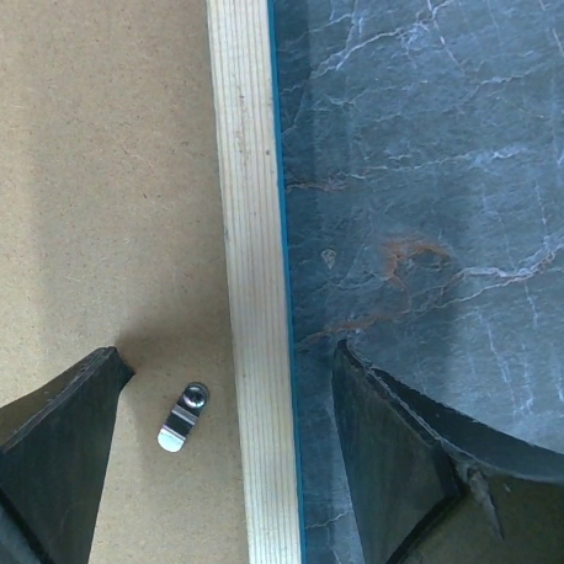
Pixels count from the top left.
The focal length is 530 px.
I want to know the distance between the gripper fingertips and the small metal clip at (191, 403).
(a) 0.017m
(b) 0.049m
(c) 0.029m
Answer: (a)
